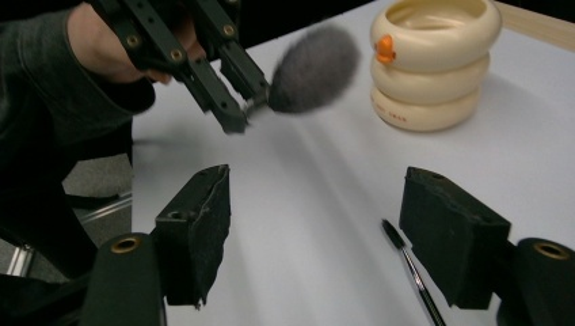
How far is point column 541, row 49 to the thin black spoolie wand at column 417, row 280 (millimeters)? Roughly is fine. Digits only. 321
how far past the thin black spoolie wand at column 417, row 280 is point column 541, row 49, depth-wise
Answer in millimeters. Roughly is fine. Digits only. 136
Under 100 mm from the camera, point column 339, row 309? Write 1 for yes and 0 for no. 0
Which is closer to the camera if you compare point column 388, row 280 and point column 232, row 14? point column 232, row 14
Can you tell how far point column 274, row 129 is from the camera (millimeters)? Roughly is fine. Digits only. 339
